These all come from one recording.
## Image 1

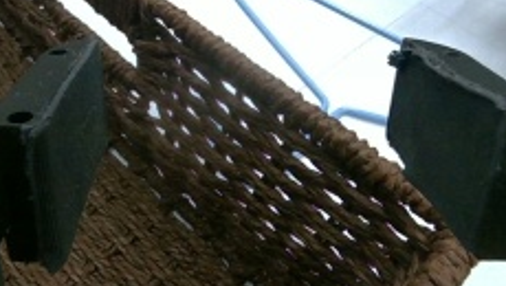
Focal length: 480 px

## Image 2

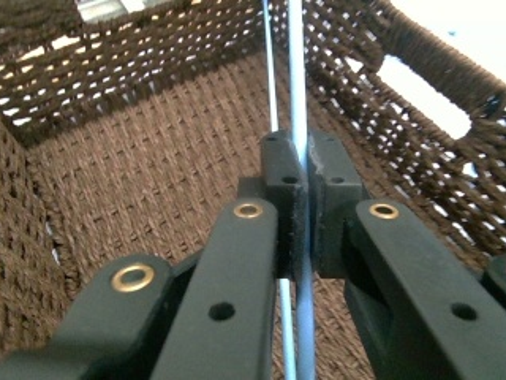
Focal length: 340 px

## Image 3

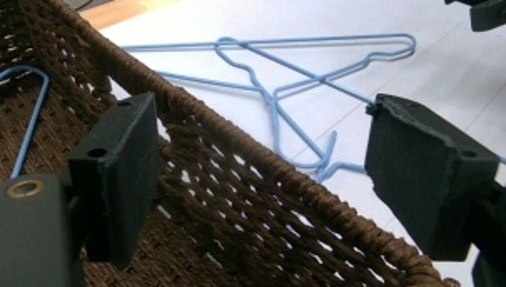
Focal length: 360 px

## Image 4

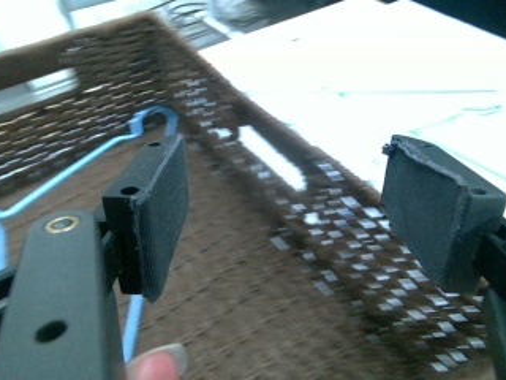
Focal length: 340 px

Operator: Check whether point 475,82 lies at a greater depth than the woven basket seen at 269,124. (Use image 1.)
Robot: no
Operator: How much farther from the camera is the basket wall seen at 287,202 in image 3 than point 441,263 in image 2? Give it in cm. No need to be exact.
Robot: 10 centimetres
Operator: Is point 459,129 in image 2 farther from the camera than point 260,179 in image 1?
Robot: yes
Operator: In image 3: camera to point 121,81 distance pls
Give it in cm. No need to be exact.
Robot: approx. 23 centimetres
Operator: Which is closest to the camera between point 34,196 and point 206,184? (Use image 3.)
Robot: point 34,196
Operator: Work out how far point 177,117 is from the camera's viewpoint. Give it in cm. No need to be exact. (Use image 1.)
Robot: approx. 21 centimetres
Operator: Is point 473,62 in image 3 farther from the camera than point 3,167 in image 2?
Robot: yes
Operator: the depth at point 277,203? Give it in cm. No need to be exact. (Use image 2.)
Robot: approx. 9 centimetres
